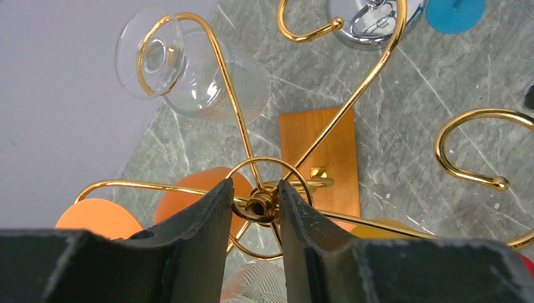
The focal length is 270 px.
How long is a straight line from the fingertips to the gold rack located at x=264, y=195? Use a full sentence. The gold rack located at x=264, y=195 is located 7 millimetres from the end effector's fingertips.
